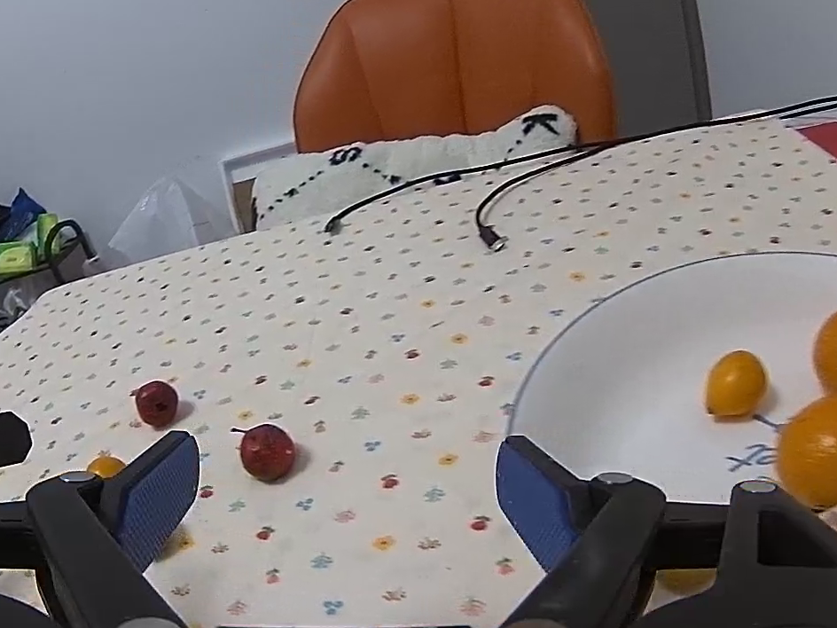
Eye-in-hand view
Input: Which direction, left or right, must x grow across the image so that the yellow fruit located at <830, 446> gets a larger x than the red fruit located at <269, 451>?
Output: Right.
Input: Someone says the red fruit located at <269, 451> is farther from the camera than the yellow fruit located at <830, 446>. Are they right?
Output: Yes.
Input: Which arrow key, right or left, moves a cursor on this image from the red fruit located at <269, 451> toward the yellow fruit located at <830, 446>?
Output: Right.
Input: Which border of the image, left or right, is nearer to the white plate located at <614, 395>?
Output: Right.
